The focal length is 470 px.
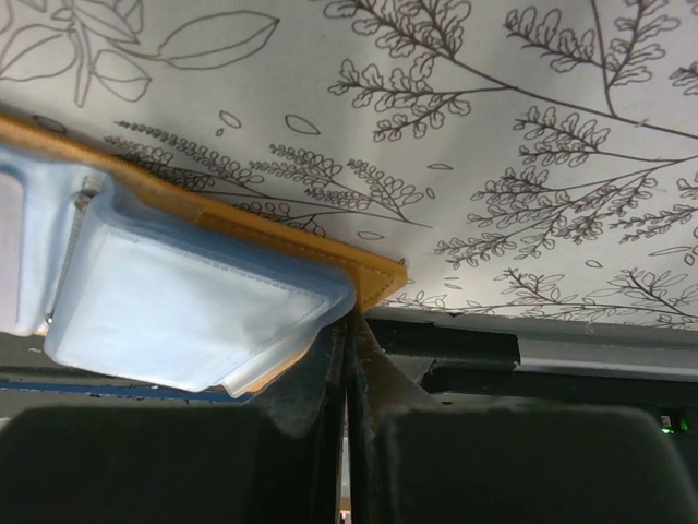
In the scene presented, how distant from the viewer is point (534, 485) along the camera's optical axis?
0.03m

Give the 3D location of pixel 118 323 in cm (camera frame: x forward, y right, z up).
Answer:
(13.2, -6.5, -1.7)

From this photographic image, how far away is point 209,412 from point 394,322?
0.14m

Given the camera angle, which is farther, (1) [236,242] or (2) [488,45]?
(1) [236,242]

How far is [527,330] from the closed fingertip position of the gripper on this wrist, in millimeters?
70

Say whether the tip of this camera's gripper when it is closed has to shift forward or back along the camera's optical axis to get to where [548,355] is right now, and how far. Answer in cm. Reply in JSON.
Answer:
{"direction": "forward", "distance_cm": 3.3}

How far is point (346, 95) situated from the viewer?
0.271 ft

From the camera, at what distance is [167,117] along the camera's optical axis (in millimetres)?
87

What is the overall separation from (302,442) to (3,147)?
87 millimetres

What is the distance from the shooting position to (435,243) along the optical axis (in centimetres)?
12.0

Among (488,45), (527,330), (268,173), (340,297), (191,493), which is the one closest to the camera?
(191,493)

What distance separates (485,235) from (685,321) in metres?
0.09

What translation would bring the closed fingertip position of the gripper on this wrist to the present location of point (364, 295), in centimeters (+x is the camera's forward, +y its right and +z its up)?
(-1.3, 0.5, 1.0)

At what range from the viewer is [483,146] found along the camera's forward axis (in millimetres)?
92

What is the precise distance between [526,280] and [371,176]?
0.201 feet

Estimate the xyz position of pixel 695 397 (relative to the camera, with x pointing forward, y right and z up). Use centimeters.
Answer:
(19.3, 14.4, -5.6)

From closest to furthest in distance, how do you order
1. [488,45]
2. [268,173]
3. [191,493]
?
1. [191,493]
2. [488,45]
3. [268,173]

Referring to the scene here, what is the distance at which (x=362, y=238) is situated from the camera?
11.8 centimetres

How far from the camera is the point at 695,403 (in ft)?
0.63

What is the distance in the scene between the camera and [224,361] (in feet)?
0.50

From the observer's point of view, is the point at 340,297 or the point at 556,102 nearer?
the point at 556,102

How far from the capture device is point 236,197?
0.11 metres

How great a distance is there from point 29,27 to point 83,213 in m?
0.04

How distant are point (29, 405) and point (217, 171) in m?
0.21

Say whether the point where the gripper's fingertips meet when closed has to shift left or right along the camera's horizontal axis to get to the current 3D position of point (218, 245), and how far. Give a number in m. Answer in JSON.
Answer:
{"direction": "left", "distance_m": 0.030}

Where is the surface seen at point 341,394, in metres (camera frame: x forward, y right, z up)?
(0.086, -0.001, -0.024)

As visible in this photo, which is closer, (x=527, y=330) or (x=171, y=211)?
(x=171, y=211)
